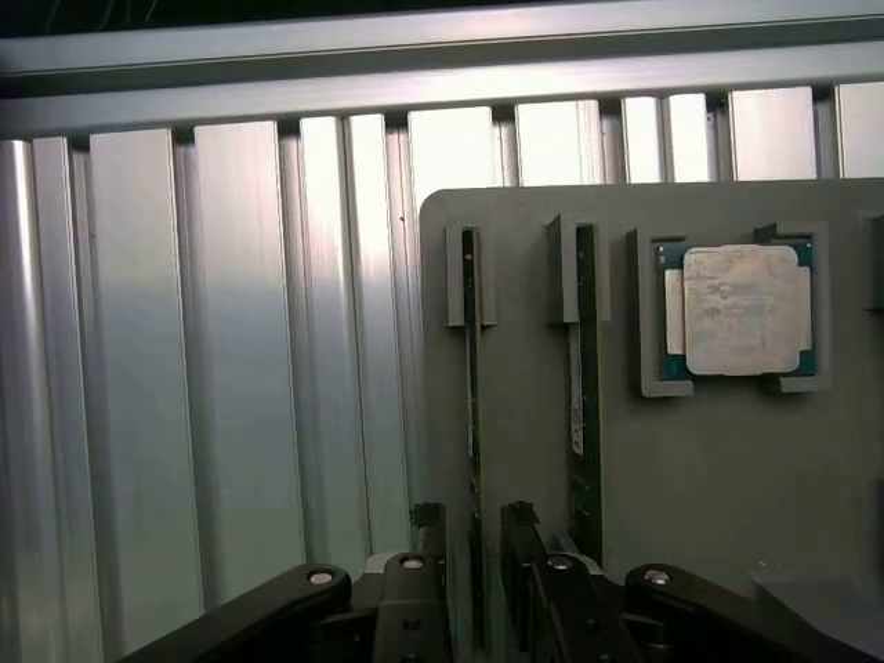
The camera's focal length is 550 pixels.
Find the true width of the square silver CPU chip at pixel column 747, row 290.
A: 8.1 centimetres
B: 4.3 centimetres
B: 4.3 centimetres
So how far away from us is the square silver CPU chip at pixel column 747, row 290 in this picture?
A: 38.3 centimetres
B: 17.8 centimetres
B: 17.8 centimetres
